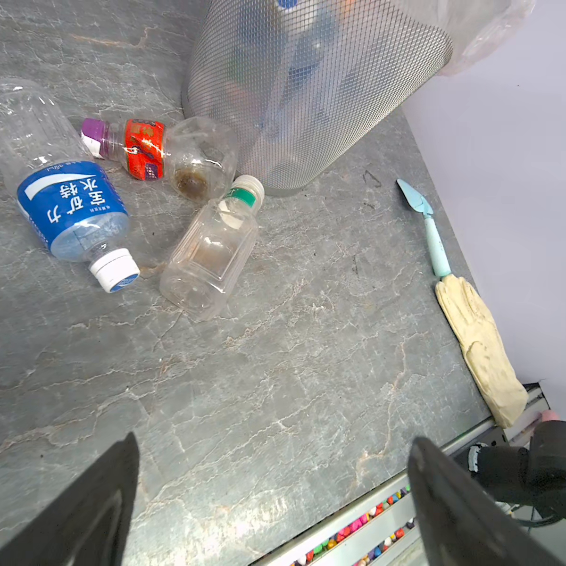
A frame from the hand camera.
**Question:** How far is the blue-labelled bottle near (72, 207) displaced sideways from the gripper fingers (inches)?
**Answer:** left 5.4 inches

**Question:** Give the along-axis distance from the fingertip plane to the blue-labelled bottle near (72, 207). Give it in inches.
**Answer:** ~6.6 inches

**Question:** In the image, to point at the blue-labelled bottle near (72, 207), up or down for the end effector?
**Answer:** up

